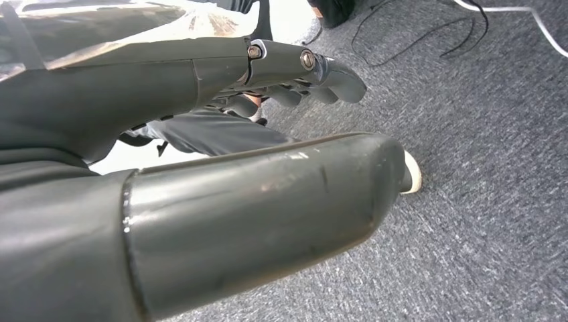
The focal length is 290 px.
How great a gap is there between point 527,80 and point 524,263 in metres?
0.384

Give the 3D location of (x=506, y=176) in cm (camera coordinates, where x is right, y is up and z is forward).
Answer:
(41.9, -2.5, 54.1)

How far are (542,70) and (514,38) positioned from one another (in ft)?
0.410

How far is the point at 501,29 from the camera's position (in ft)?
2.319

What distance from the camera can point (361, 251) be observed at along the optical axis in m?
0.657

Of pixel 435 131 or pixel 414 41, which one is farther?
pixel 414 41

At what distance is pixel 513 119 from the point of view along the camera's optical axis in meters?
0.583

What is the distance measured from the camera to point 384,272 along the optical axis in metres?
0.601

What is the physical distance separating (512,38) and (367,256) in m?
0.613

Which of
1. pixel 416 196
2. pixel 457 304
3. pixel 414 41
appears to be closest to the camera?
pixel 457 304

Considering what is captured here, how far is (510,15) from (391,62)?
11.85 inches

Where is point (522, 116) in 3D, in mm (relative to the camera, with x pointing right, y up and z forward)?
(477, 94, 575)

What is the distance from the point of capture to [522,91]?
0.598 metres

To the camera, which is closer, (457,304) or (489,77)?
(457,304)

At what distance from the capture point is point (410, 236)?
1.979 ft

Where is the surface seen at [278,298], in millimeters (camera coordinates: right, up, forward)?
(-13, -345, 737)

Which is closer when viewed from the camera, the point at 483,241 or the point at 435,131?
the point at 483,241

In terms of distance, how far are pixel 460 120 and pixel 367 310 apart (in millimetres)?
465

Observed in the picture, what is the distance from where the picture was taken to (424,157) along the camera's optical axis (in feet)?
2.191

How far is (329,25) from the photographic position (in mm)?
1236

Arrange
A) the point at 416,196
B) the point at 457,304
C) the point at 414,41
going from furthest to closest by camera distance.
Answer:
1. the point at 414,41
2. the point at 416,196
3. the point at 457,304

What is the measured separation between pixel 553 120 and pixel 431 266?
0.356 metres

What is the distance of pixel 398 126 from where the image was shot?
76.5 cm
